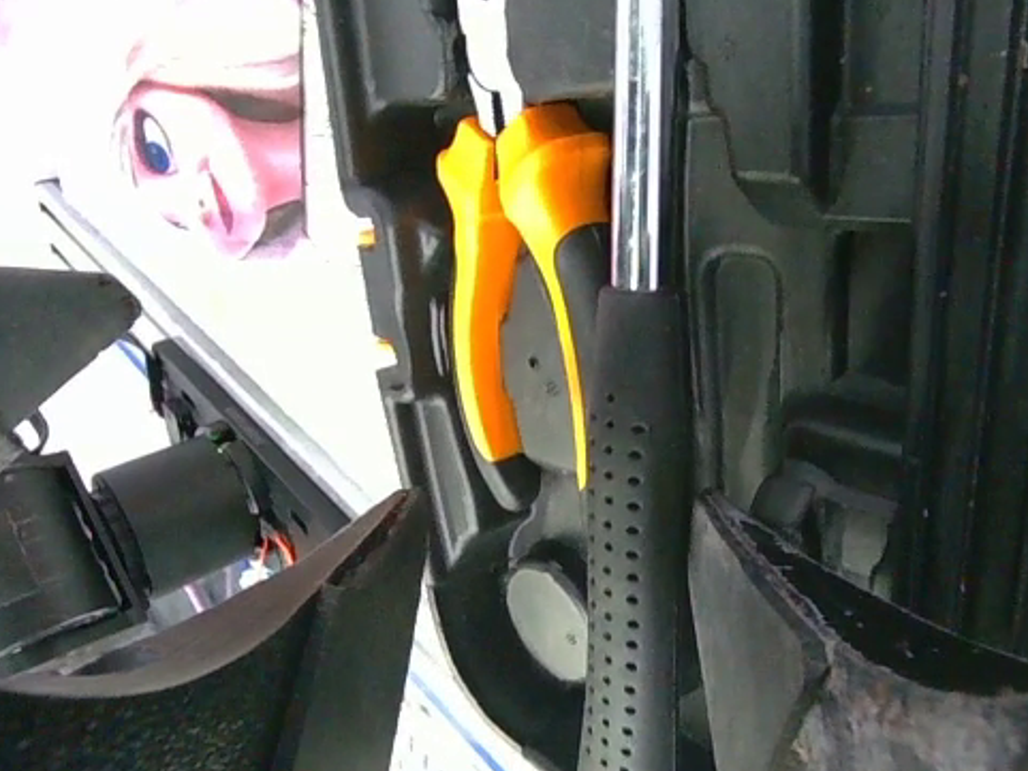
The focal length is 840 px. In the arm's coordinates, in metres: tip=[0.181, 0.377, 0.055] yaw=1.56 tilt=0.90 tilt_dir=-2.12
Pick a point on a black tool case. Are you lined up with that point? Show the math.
Black tool case: pixel (958, 189)
Going straight down, the gripper lands at: (582, 493)
Offset right in the picture ≈ 0.051 m
Offset up in the picture ≈ 0.062 m
Picture right, in the arm's axes = (cos(yaw), sin(yaw)) = (cos(1.56), sin(1.56)) = (0.011, 1.000)
Picture up, in the arm's axes = (-sin(yaw), cos(yaw)) = (-1.000, 0.011)
Move = offset right × picture right + offset up × picture up = 0.051 × (0.011, 1.000) + 0.062 × (-1.000, 0.011) = (-0.061, 0.052) m
Target = tip + move = (0.181, 0.377) + (-0.061, 0.052) = (0.120, 0.429) m
Distance to move = √((-0.061)² + 0.052²) = 0.080 m
Lined up (within 0.02 m)? 0.080 ≥ 0.02, so no
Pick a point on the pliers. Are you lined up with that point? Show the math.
Pliers: pixel (524, 167)
Going straight down, the gripper lands at: (582, 493)
Offset right in the picture ≈ -0.029 m
Offset up in the picture ≈ 0.054 m
Picture right, in the arm's axes = (cos(yaw), sin(yaw)) = (cos(1.56), sin(1.56)) = (0.011, 1.000)
Picture up, in the arm's axes = (-sin(yaw), cos(yaw)) = (-1.000, 0.011)
Move = offset right × picture right + offset up × picture up = -0.029 × (0.011, 1.000) + 0.054 × (-1.000, 0.011) = (-0.054, -0.028) m
Target = tip + move = (0.181, 0.377) + (-0.054, -0.028) = (0.127, 0.349) m
Distance to move = √((-0.054)² + (-0.028)²) = 0.061 m
Lined up (within 0.02 m)? 0.061 ≥ 0.02, so no
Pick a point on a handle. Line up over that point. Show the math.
Handle: pixel (640, 419)
Going straight down, the gripper lands at: (582, 493)
Offset right in the picture ≈ 0.011 m
Offset up in the picture ≈ 0.018 m
Picture right, in the arm's axes = (cos(yaw), sin(yaw)) = (cos(1.56), sin(1.56)) = (0.011, 1.000)
Picture up, in the arm's axes = (-sin(yaw), cos(yaw)) = (-1.000, 0.011)
Move = offset right × picture right + offset up × picture up = 0.011 × (0.011, 1.000) + 0.018 × (-1.000, 0.011) = (-0.018, 0.011) m
Target = tip + move = (0.181, 0.377) + (-0.018, 0.011) = (0.163, 0.388) m
Distance to move = √((-0.018)² + 0.011²) = 0.021 m
Already lined up (within 0.02 m)? 0.021 ≥ 0.02, so no
